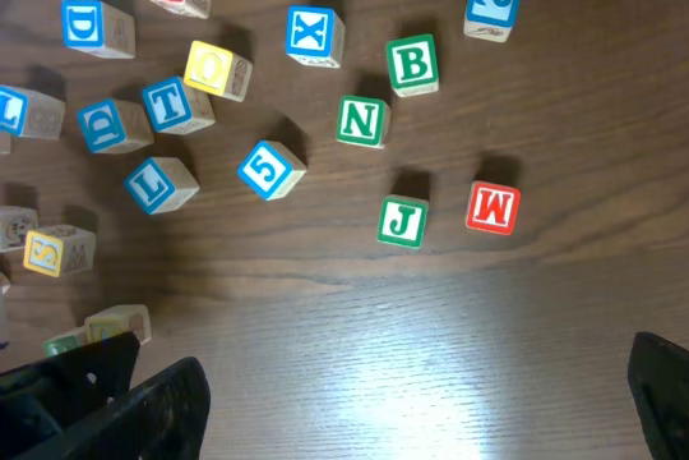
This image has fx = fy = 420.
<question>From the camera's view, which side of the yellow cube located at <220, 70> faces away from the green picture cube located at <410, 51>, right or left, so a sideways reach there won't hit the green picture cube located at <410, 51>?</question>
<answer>left</answer>
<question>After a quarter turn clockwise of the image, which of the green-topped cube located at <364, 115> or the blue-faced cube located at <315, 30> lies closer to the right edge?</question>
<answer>the blue-faced cube</answer>
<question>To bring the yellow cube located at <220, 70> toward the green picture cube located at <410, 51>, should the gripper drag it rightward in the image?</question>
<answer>yes</answer>
